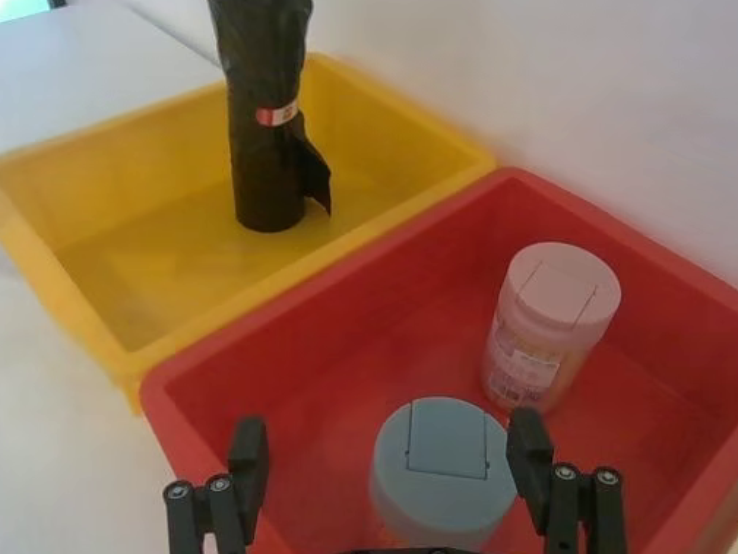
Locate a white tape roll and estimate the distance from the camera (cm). This image doesn't seem to have a white tape roll in it.
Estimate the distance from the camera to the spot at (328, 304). 26.9 cm
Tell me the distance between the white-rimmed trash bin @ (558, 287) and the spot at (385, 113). I'd need a view that shows the white-rimmed trash bin, and this one doesn't.
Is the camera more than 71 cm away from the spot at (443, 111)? no
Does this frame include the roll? yes
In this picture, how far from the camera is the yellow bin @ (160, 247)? 36.6 cm
